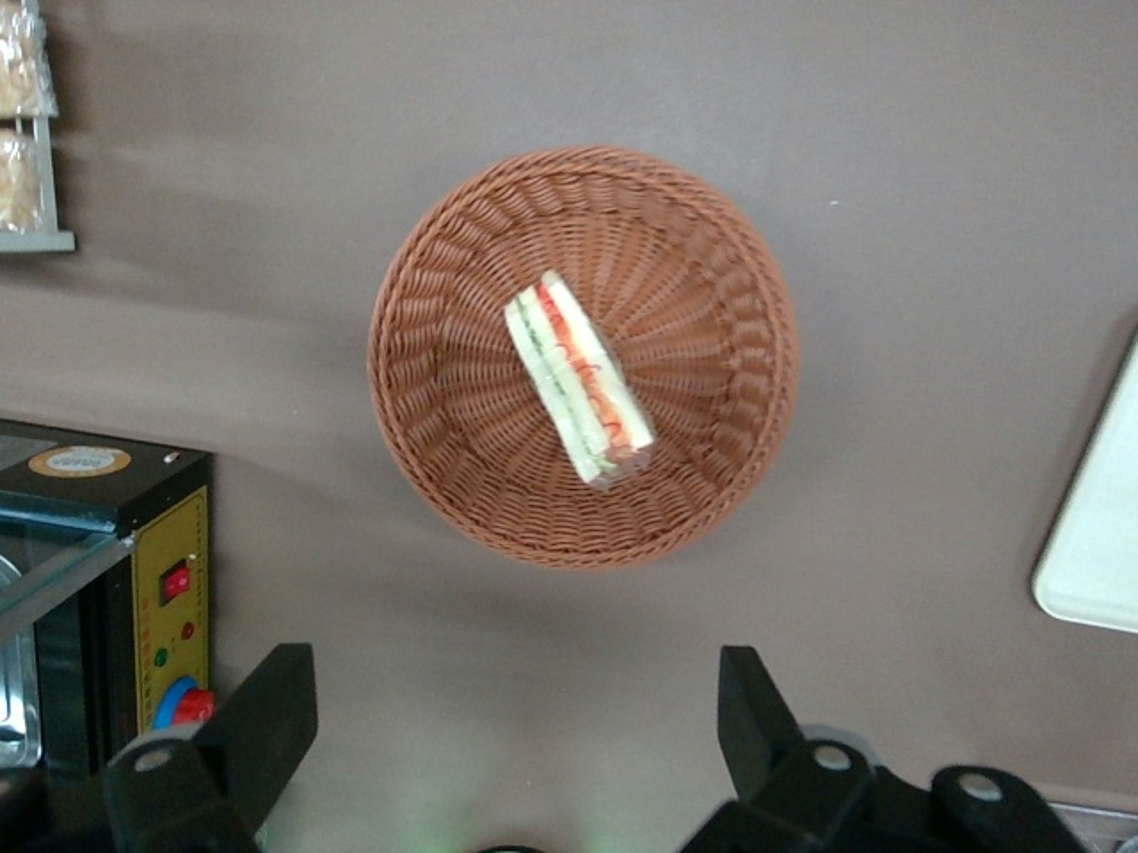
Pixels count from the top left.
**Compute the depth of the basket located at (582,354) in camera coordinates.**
44.2 centimeters from the camera.

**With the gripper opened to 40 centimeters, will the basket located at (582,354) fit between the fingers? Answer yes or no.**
Yes

